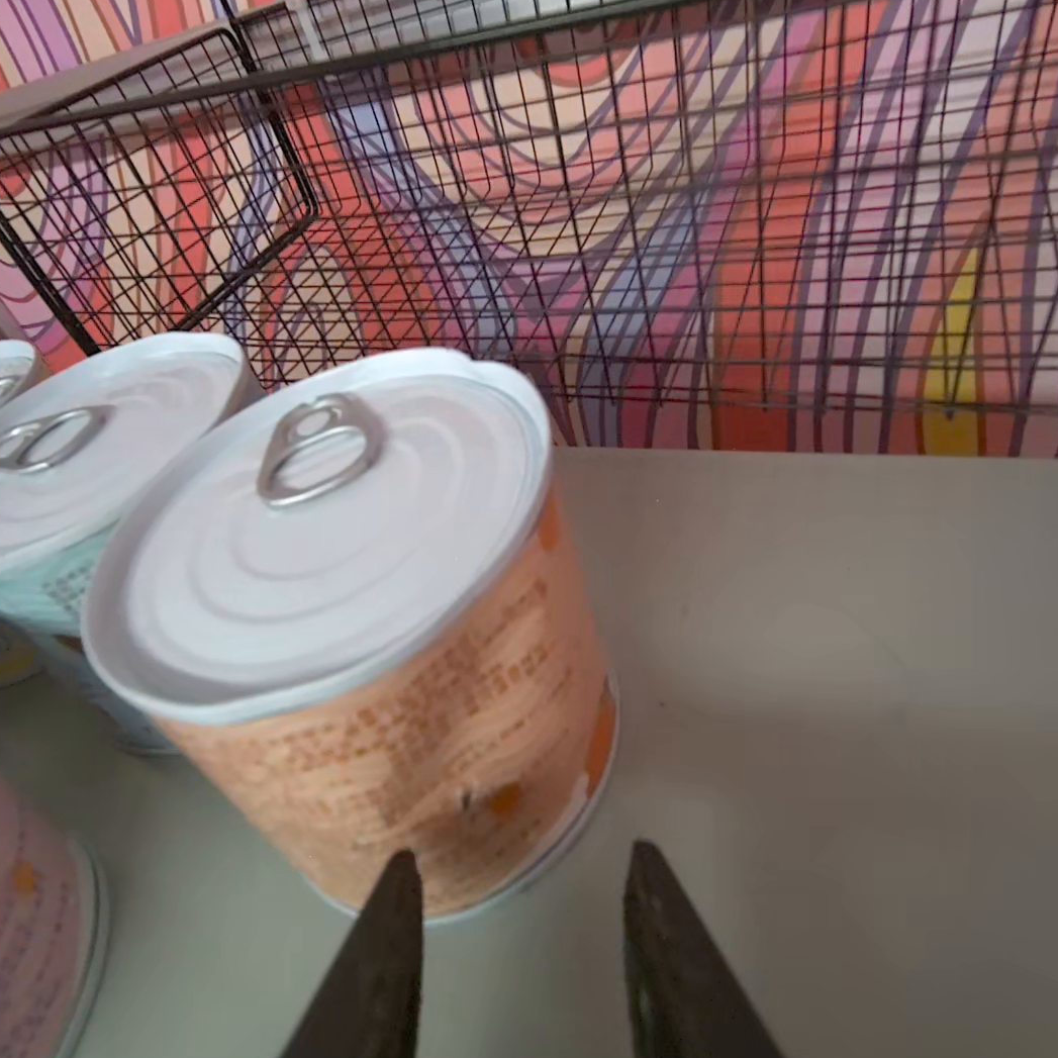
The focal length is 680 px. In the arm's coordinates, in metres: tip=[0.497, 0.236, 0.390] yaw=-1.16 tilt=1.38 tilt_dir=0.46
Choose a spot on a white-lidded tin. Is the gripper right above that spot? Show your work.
White-lidded tin: at (339, 613)
Where the gripper would land: (542, 956)
Gap right in the image ≈ -0.013 m
Gap up in the image ≈ 0.019 m
Image right, in the arm's axes = (cos(yaw), sin(yaw)) = (cos(-1.16), sin(-1.16)) = (0.399, -0.917)
Image up, in the arm's axes = (-sin(yaw), cos(yaw)) = (0.917, 0.399)
Move = gap right * image right + gap up * image up = -0.013 * (0.399, -0.917) + 0.019 * (0.917, 0.399) = (0.012, 0.020) m
Target = tip + move = (0.497, 0.236) + (0.012, 0.020) = (0.509, 0.256) m
Length of the move = sqrt(0.012^2 + 0.020^2) = 0.023 m
Lined up (within 0.02 m)? 0.023 >= 0.02, so no
